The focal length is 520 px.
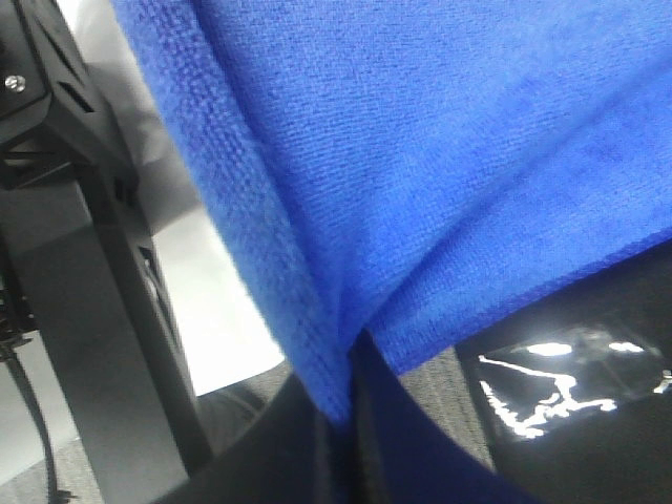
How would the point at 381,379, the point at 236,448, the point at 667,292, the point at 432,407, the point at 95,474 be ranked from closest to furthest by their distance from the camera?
the point at 236,448, the point at 381,379, the point at 667,292, the point at 95,474, the point at 432,407

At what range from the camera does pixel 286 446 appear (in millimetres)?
73

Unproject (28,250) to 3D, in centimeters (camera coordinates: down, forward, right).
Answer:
(1.2, 37.7, -21.8)

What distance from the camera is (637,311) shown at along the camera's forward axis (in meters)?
0.250

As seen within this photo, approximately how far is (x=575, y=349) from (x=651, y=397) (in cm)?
4.0

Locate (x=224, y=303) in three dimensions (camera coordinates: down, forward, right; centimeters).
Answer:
(7.0, 52.0, -11.1)

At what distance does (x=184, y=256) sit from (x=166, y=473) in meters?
0.262

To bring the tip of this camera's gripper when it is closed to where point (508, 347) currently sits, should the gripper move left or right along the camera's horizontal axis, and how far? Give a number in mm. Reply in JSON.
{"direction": "right", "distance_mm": 85}

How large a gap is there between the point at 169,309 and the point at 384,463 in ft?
1.229

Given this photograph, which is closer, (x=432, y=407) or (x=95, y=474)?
(x=95, y=474)

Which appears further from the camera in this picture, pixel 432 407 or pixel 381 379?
pixel 432 407

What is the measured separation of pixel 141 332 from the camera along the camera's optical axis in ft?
1.094

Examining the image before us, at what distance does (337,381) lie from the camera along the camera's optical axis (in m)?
0.096

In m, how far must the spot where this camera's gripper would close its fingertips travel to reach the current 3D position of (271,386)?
0.981

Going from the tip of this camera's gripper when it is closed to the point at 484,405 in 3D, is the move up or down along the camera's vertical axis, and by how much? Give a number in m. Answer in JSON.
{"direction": "down", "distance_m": 0.055}

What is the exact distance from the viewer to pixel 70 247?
367 mm

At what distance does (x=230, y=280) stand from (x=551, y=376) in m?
0.333

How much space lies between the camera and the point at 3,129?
0.998 feet

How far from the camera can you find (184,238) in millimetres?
525

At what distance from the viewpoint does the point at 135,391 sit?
315mm

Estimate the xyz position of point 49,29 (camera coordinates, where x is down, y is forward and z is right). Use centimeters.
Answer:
(-14.5, 37.7, -20.3)

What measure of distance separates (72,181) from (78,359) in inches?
4.97

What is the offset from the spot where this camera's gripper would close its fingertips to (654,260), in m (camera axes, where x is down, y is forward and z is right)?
(-0.019, 0.126, 0.148)

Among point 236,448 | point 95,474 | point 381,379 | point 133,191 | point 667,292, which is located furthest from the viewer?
point 133,191

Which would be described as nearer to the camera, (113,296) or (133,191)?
(113,296)

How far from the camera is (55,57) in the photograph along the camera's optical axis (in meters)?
0.351
